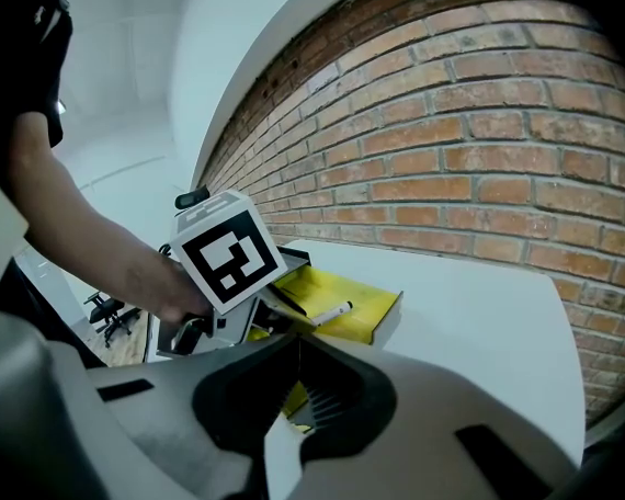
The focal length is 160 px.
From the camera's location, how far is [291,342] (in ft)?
0.313

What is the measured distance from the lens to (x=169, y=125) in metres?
1.668

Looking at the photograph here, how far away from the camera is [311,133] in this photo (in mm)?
447

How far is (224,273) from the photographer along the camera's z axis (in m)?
0.104

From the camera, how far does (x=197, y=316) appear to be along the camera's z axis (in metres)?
0.126

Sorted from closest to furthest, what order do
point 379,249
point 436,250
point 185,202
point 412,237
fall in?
point 436,250, point 412,237, point 379,249, point 185,202

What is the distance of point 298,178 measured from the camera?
57.3 cm

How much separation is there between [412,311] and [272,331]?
0.208 m

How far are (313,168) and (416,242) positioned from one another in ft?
1.244

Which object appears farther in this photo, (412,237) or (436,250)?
(412,237)

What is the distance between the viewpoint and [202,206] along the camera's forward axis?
0.119 meters

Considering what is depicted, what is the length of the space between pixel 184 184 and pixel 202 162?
1.344 metres

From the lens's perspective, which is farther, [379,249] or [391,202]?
[379,249]

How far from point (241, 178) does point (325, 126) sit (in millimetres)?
687

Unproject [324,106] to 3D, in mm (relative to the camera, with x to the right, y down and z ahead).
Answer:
(37, -403, 380)

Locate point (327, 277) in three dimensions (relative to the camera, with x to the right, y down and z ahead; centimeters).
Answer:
(2.8, 5.2, 30.5)

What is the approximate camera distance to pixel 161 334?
0.124 metres

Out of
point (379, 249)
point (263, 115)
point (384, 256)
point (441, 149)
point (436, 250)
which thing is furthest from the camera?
point (263, 115)

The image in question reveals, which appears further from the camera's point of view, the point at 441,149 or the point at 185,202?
the point at 185,202

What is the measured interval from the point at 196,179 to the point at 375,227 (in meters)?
1.976

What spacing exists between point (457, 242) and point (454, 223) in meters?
0.044

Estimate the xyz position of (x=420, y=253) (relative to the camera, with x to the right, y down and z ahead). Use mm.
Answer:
(266, 10, 371)

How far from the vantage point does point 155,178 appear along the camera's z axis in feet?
5.559
